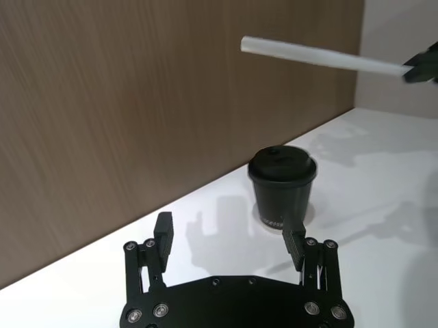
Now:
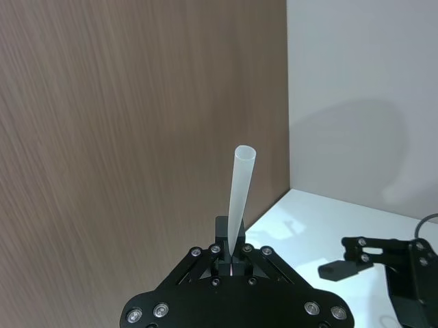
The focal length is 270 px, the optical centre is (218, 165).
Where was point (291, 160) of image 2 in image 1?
[359, 74]
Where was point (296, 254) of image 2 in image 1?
[355, 148]
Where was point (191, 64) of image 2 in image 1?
out of view
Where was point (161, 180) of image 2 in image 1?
[238, 48]
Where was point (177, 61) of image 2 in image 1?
out of view
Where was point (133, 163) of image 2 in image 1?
[217, 22]
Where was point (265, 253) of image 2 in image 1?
on the gripper
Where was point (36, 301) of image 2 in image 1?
[140, 117]
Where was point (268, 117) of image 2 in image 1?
[341, 17]
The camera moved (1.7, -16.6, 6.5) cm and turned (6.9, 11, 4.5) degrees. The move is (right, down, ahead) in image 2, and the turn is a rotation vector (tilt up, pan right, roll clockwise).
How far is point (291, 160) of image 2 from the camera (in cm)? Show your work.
Match in image 1: (359, 74)
Lens distortion: small
Without the rotation = (359, 74) rotated by (-6.9, -11, -4.5) degrees = (290, 106)
Disparity in y = 106 - 160 = -54 px
Pixels from centre = 106 - 165 = -59 px
Depth = (focal length · move down - pixels from centre · move ahead) / disparity = (270 · (-16.6) - (-59) · 6.5) / (-54) = (-4482 - (-383.5)) / (-54) = -4098.5 / (-54) = 75.9 cm
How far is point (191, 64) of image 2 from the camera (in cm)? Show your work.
Match in image 1: out of view, so can't triangulate
Depth ≈ 41.5 cm
